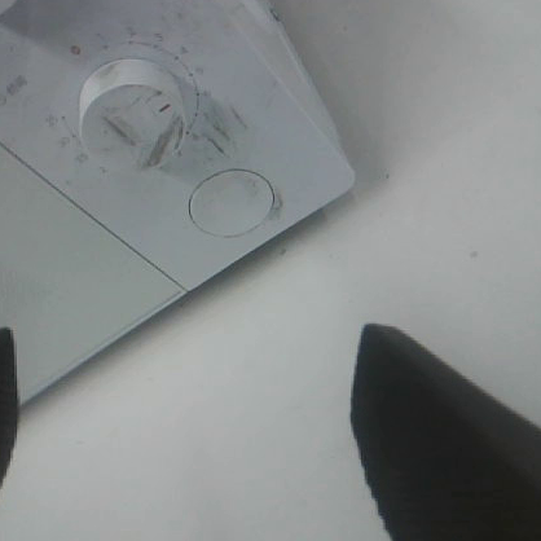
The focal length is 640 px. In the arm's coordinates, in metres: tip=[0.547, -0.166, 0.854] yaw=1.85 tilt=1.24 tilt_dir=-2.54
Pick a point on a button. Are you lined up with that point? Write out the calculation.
Button: pixel (233, 201)
Going straight down, the gripper lands at: (455, 529)
Gap right in the image ~ -0.038 m
Gap up in the image ~ 0.123 m
Image right, in the arm's axes = (cos(yaw), sin(yaw)) = (cos(1.85), sin(1.85)) = (-0.276, 0.961)
Image up, in the arm's axes = (-sin(yaw), cos(yaw)) = (-0.961, -0.276)
Move = gap right * image right + gap up * image up = -0.038 * (-0.276, 0.961) + 0.123 * (-0.961, -0.276) = (-0.108, -0.070) m
New position = tip + move = (0.547, -0.166) + (-0.108, -0.070) = (0.439, -0.236) m
Distance to move = sqrt((-0.108)**2 + (-0.070)**2) = 0.129 m
Lined up (within 0.02 m)? 0.129 >= 0.02, so no
